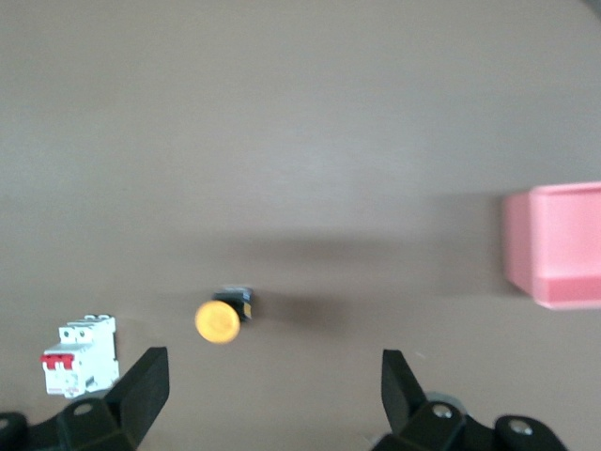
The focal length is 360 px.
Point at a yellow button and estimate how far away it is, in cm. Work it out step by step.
Pixel: (218, 319)
Edges: (195, 322), (239, 322)
Span in the image = 239 - 195 = 44 px
Physical span ≈ 4.1 cm
Distance = focal length * physical span / span in the image = 360 * 4.1 / 44 = 33.5 cm
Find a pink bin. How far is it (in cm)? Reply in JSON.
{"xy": [551, 227], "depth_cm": 38.5}
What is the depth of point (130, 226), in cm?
41.2
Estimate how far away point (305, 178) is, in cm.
39.7
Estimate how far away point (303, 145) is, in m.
0.40
